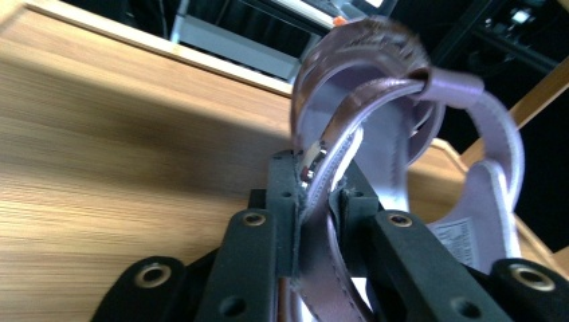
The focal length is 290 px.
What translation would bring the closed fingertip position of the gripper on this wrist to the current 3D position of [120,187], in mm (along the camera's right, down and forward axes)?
(-79, 4, 9)

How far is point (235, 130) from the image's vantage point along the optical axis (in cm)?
19.1

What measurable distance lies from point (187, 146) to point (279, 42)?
1.774 meters

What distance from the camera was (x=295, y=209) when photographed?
82mm

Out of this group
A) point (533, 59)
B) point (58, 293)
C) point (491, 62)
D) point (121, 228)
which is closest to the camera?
point (58, 293)

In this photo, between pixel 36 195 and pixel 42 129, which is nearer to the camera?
pixel 36 195

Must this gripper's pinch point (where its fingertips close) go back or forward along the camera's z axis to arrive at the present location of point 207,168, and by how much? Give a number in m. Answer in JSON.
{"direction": "forward", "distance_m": 0.041}

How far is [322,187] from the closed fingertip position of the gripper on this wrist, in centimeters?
2.5

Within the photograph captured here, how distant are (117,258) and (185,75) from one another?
145 mm

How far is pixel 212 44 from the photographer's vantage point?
65.71 inches

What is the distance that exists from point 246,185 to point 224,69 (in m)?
0.123

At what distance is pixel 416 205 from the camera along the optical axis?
244 mm

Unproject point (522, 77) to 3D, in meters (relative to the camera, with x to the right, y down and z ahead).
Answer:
(0.813, -0.288, 0.986)

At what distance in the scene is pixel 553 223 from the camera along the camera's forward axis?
739 mm

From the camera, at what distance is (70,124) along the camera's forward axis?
13.3 centimetres

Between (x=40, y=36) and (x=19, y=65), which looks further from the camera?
(x=40, y=36)

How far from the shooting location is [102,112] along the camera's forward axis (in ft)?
0.485

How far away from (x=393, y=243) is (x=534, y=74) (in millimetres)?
1236

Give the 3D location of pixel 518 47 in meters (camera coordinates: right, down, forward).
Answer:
(0.792, -0.385, 0.978)

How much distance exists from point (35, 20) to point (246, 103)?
137mm

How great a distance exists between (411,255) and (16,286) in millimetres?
107

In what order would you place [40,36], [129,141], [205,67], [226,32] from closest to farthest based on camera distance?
1. [129,141]
2. [40,36]
3. [205,67]
4. [226,32]

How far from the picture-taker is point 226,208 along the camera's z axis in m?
0.141

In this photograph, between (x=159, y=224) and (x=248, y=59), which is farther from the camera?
(x=248, y=59)

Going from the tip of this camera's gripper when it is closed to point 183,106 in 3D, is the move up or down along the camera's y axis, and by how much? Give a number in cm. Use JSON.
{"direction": "up", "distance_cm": 4.2}

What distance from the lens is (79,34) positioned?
0.609 ft

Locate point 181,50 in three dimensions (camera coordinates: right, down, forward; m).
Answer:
(-0.081, -0.087, 0.228)
